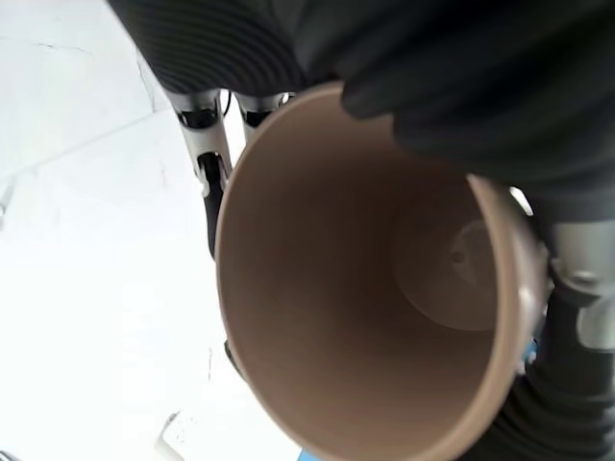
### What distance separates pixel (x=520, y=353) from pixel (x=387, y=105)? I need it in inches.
2.2 in

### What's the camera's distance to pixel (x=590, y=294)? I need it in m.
0.086 m

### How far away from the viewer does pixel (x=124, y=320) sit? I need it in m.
0.608 m

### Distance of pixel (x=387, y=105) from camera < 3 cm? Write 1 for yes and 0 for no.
0

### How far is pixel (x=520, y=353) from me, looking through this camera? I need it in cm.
6.2 cm

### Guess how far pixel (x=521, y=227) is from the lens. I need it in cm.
6.2 cm

